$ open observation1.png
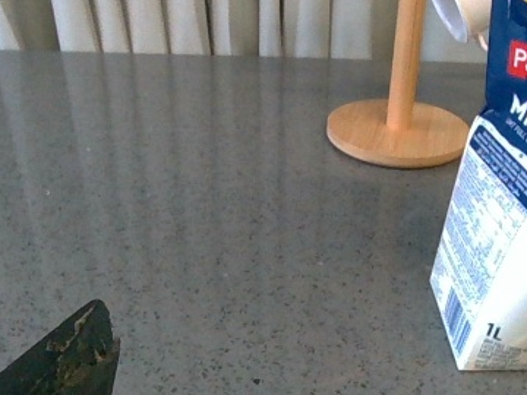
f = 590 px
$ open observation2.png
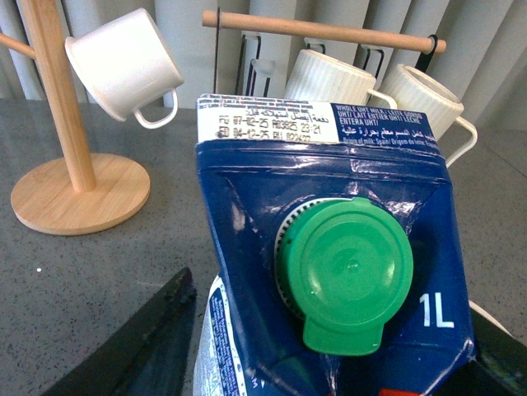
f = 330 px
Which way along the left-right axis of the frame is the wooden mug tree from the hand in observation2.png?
Left.
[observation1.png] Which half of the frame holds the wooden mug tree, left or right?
Right.
